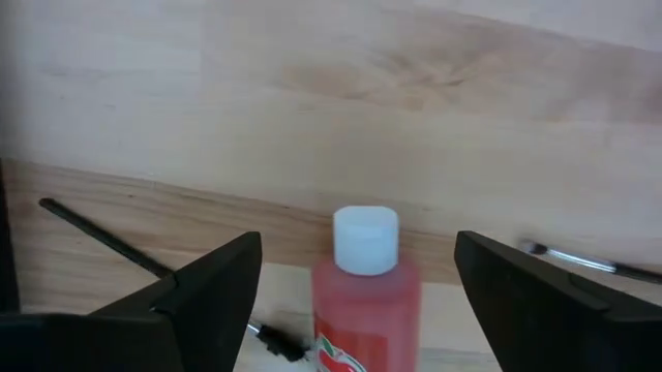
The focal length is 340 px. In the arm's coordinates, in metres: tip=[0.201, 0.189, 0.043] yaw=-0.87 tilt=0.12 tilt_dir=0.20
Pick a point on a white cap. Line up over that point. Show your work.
White cap: pixel (364, 238)
Where the gripper would land: (354, 220)
Offset right in the image ≈ 0.003 m
Offset up in the image ≈ -0.007 m
Image right, in the arm's axes = (cos(yaw), sin(yaw)) = (cos(-0.87), sin(-0.87)) = (0.645, -0.764)
Image up, in the arm's axes = (-sin(yaw), cos(yaw)) = (0.764, 0.645)
Move = offset right × image right + offset up × image up = 0.003 × (0.645, -0.764) + (-0.007) × (0.764, 0.645) = (-0.003, -0.007) m
Target = tip + move = (0.201, 0.189) + (-0.003, -0.007) = (0.198, 0.182) m
Length of the move = √((-0.003)² + (-0.007)²) = 0.008 m
Lined up before the move (within 0.02 m)? 0.008 < 0.02, so yes
